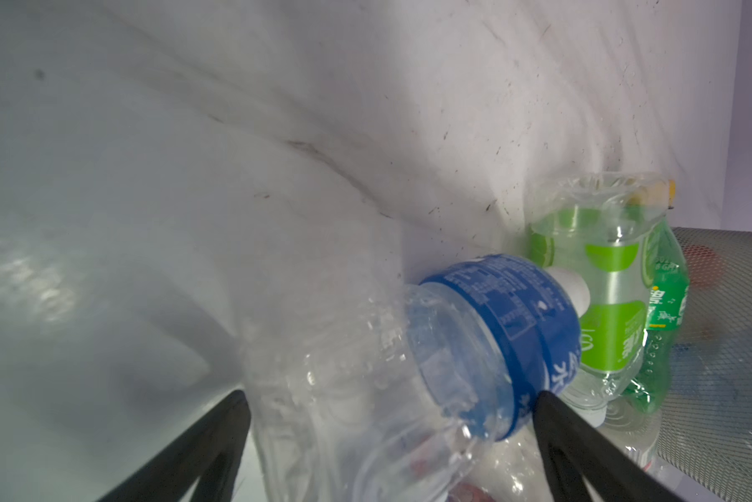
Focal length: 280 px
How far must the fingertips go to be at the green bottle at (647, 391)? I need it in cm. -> My estimate: 23 cm.
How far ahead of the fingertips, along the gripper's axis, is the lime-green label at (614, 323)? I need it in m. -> Around 0.05 m forward.
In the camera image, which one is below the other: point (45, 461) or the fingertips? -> In the camera image, point (45, 461) is below the fingertips.
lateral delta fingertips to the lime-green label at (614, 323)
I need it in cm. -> About 12 cm to the right, I think.
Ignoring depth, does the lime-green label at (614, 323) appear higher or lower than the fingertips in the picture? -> The lime-green label at (614, 323) is higher in the picture.
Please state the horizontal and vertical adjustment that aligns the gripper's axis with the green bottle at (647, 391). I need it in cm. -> Move the gripper 19 cm to the right and 10 cm down.
